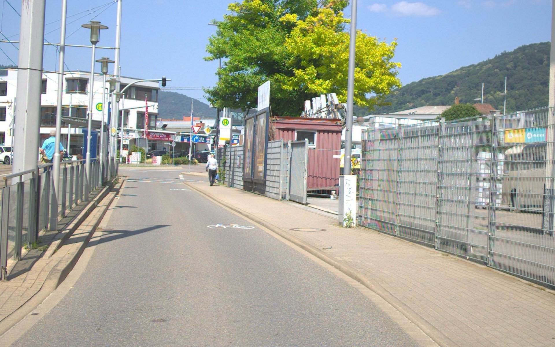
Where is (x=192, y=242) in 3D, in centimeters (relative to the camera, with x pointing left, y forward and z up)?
(142, 1690, -123)

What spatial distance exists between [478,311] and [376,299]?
1.30 meters

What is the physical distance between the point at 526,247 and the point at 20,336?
21.7ft

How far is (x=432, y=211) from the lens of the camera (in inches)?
651

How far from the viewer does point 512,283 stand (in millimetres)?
11862

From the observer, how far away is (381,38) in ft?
173

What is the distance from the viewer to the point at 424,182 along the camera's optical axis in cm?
1719

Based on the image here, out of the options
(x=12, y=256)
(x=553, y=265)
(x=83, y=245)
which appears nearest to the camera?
(x=553, y=265)

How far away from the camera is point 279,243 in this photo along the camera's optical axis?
17420mm

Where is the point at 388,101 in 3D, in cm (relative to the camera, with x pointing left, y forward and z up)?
(-628, 5508, 377)

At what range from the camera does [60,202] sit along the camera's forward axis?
15342 millimetres

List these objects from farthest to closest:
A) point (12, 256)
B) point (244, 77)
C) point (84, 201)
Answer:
point (244, 77) → point (84, 201) → point (12, 256)

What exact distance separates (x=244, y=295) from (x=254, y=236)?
784cm

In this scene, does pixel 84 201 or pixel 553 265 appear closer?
pixel 553 265

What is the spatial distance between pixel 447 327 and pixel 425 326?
7.8 inches

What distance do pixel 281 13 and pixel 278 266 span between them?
1630 inches

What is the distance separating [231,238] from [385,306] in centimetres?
792

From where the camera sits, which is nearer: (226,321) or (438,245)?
(226,321)

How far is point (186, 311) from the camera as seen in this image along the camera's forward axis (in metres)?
9.66

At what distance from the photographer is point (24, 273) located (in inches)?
437

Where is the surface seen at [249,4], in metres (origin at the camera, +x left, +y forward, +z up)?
(1.43, 54.06, 8.97)

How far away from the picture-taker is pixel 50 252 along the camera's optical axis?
13006mm
